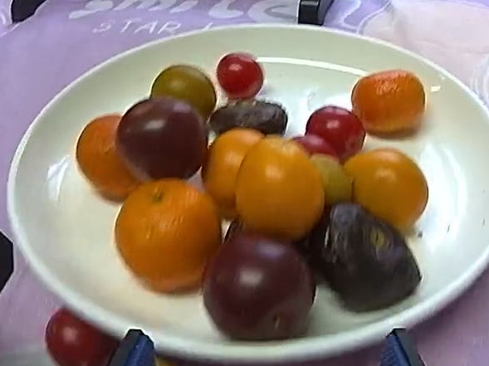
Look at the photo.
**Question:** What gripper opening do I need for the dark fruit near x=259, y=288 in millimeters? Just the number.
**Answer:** 37

